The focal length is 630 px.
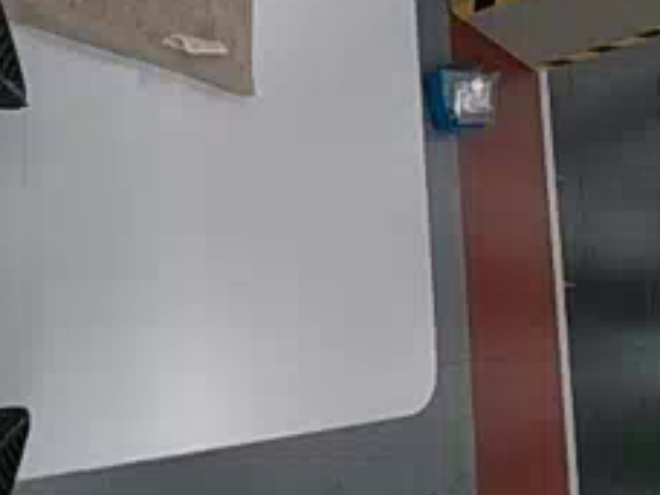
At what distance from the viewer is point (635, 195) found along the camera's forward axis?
4.15 m

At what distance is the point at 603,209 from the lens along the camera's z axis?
11.835ft

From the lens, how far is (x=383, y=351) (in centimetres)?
47.5

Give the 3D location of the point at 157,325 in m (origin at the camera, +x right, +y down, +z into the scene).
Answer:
(-0.091, 0.041, 0.324)

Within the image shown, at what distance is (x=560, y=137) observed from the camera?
3230 millimetres

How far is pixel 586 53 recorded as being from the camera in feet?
9.36

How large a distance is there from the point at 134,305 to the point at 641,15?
2732 mm

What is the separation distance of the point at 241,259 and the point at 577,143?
3352mm

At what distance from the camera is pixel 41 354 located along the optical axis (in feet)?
0.90

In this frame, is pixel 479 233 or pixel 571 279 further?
pixel 571 279

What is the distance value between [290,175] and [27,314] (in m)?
0.20

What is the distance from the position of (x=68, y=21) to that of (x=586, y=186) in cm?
345.4

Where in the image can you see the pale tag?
(195, 47)

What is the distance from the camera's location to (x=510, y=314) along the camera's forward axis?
2536 millimetres

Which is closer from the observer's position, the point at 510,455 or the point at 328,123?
the point at 328,123

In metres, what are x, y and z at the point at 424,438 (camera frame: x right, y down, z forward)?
(0.285, 0.590, 1.961)

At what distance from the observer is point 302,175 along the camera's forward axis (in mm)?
428

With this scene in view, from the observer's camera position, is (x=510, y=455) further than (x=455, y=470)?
Yes
